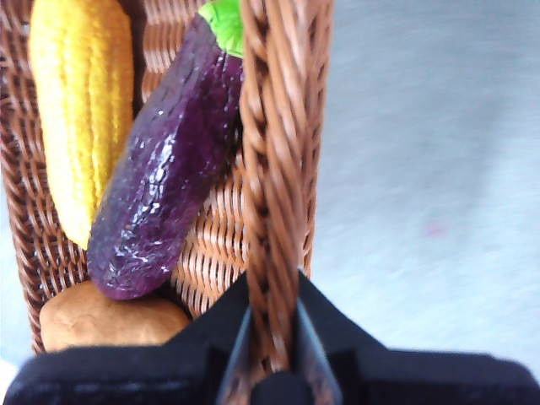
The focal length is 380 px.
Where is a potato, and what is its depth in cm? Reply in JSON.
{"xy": [105, 320], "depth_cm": 20.5}
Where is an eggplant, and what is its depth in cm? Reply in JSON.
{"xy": [165, 169], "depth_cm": 15.4}
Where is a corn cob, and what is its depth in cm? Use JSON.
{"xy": [81, 110], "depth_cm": 18.8}
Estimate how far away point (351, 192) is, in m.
0.29
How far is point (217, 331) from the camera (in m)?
0.09
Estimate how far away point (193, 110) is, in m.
0.15
